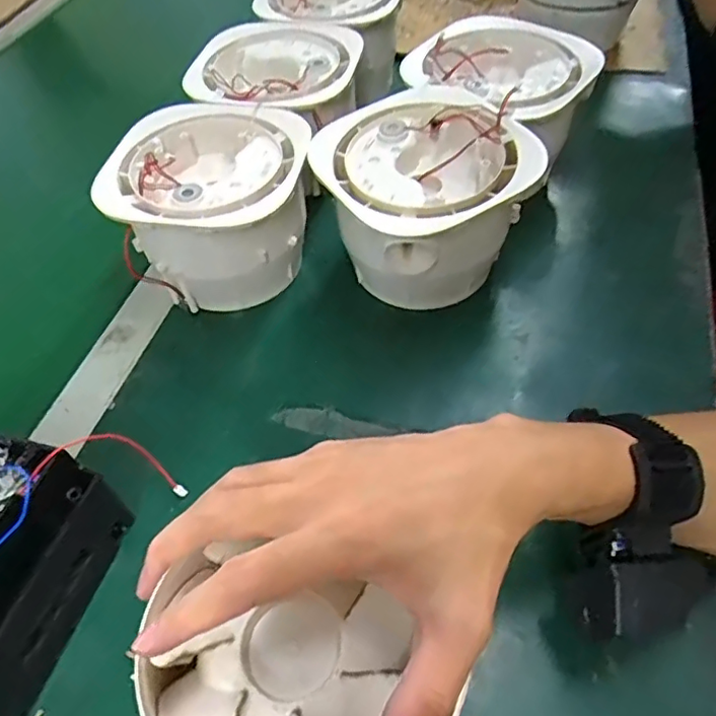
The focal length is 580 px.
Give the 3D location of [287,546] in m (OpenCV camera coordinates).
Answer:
(-0.025, 0.066, 0.202)

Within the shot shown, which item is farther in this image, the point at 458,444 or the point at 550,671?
the point at 550,671

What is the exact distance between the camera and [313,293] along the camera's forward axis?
0.46m

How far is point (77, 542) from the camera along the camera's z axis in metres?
0.31

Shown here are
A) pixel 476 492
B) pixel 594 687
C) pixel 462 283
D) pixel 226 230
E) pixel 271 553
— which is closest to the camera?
pixel 271 553

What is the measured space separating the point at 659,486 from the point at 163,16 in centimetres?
161.5

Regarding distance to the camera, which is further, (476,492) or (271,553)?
(476,492)

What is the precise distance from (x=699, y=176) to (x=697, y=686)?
53.4 centimetres

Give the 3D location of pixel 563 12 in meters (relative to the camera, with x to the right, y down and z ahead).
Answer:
(0.247, -0.415, 0.697)

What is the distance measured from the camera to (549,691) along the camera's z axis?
28.3 cm

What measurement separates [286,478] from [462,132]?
308 millimetres

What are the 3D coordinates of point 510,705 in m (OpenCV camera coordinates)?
(0.074, 0.168, 0.280)

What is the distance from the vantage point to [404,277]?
406mm

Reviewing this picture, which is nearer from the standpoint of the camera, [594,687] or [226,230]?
[594,687]

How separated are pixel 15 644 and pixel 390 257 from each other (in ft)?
0.97

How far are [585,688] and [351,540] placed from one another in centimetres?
16.7

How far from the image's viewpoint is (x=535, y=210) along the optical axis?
523mm

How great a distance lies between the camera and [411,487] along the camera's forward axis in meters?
0.22

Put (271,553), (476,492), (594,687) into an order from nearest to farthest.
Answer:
1. (271,553)
2. (476,492)
3. (594,687)

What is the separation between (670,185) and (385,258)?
0.44m

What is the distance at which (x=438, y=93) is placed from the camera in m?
0.47

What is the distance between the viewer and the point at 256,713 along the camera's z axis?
219 mm

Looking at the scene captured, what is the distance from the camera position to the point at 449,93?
1.530 feet
